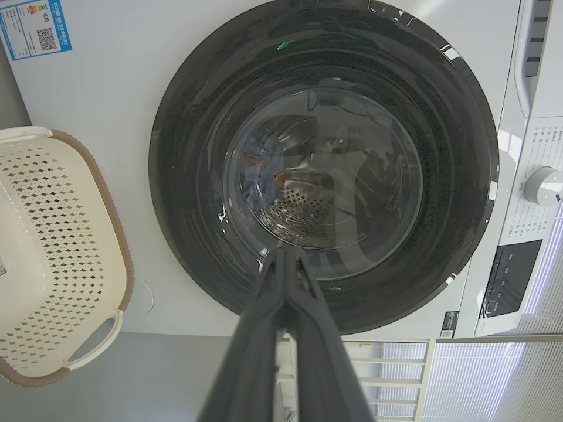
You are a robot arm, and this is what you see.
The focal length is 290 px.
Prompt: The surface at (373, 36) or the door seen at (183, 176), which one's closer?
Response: surface at (373, 36)

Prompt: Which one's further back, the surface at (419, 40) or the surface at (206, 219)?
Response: surface at (206, 219)

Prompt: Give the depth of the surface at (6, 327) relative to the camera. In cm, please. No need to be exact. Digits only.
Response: 38

